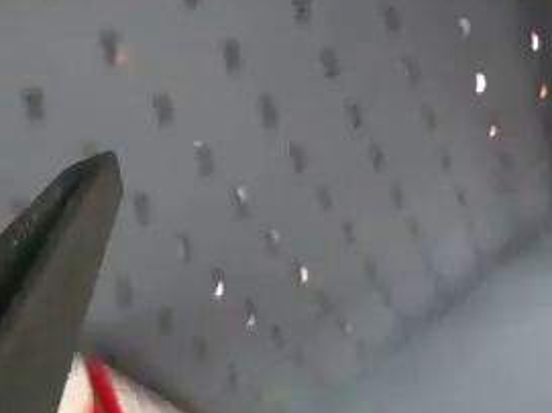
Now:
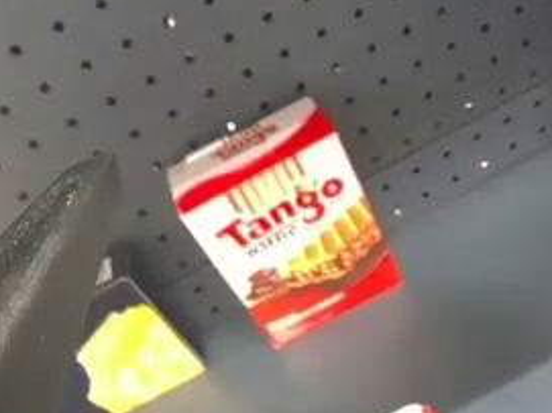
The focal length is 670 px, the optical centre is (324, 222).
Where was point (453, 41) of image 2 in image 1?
[331, 189]
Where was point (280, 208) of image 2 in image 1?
out of view
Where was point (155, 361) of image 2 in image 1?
out of view
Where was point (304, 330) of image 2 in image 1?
out of view
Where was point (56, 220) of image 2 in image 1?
on the gripper
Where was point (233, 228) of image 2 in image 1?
out of view
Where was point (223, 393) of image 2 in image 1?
out of view
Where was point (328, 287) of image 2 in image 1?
out of view
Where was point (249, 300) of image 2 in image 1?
out of view
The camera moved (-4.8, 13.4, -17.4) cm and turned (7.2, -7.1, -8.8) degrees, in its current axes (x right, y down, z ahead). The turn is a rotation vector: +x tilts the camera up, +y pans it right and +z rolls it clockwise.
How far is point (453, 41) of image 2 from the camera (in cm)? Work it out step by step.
In image 1: (331, 189)
Lens distortion: small
With the camera's turn undone = (331, 189) rotated by (-7.2, 7.1, 8.8) degrees = (413, 281)
Parallax in y = 281 - 41 = 240 px
Pixels from centre = 281 - 222 = 59 px
Depth = (focal length * move down - pixels from centre * move ahead) / parallax = (670 * 13.4 - 59 * (-17.4)) / 240 = (8978 - (-1026.6)) / 240 = 10004.6 / 240 = 41.7 cm
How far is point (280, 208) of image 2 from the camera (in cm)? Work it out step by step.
In image 1: out of view, so can't triangulate
Estimated depth ~ 37.5 cm
